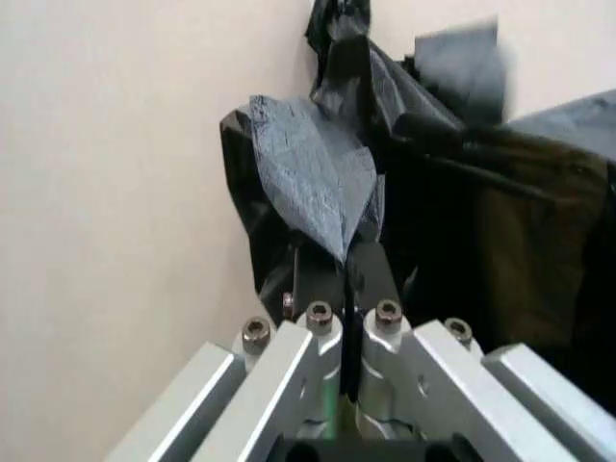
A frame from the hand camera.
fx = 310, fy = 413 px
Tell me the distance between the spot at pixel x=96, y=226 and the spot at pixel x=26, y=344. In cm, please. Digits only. 11.4
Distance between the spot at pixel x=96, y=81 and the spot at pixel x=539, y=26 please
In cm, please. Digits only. 59.3
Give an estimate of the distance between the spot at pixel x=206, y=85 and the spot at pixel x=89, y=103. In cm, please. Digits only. 10.7
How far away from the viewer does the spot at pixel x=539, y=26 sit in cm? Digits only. 46.7
